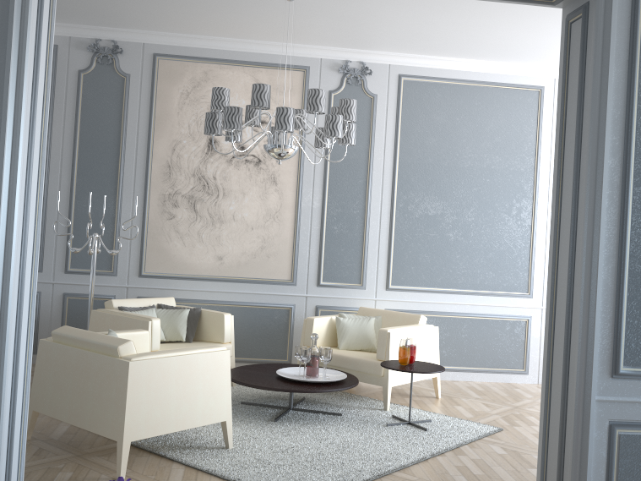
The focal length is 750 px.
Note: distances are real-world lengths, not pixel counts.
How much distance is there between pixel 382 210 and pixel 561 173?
341cm

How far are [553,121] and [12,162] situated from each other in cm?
507

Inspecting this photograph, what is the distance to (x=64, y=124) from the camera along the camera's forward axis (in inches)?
239

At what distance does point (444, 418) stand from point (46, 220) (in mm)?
3495

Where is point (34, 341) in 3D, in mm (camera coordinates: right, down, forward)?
(-2298, 812, 6063)

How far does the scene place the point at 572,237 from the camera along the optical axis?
2828 mm

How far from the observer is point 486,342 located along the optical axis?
6467 mm

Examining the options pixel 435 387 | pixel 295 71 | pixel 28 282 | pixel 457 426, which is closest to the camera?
pixel 28 282

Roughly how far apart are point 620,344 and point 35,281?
7.09ft

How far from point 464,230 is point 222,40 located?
2589 mm

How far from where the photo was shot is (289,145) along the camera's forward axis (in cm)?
479

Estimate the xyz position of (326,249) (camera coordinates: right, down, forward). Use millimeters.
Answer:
(50, 77, 6308)

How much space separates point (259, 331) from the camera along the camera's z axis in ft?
20.5

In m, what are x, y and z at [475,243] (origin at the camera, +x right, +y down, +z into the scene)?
(1.34, 0.03, 6.44)

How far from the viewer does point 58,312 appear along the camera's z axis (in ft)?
20.0

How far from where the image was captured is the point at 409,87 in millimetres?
6354

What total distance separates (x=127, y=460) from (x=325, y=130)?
7.15 ft

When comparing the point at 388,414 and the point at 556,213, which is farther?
the point at 388,414

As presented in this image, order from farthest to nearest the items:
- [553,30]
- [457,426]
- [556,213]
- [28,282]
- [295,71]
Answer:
[295,71] → [553,30] → [457,426] → [556,213] → [28,282]

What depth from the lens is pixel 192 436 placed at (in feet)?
14.0

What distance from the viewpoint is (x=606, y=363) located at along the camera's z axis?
2.76 meters

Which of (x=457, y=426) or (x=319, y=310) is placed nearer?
(x=457, y=426)

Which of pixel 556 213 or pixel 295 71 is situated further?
pixel 295 71
